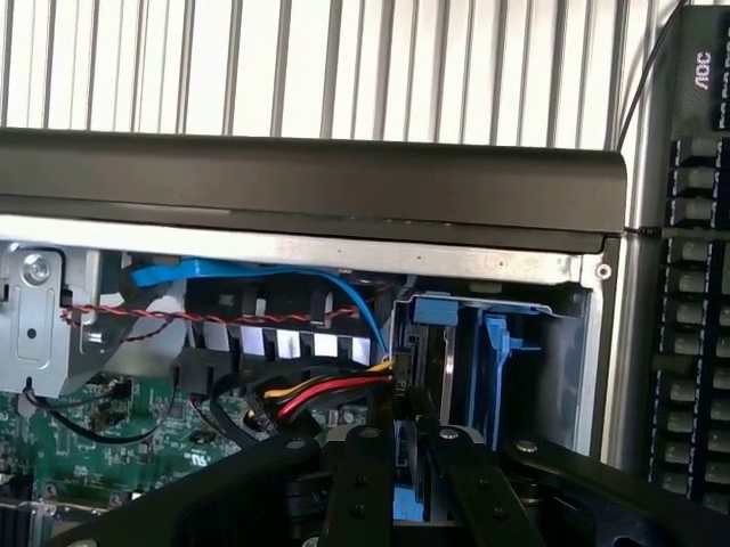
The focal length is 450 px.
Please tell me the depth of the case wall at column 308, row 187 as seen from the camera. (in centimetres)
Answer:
About 16 cm
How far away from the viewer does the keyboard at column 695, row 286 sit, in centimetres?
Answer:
About 27 cm
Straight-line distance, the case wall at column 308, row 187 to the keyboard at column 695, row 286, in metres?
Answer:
About 0.25 m
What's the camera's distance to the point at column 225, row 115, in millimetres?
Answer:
About 358 mm
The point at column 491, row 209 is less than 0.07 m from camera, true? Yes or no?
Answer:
No
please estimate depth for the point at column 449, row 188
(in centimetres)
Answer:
About 15 cm
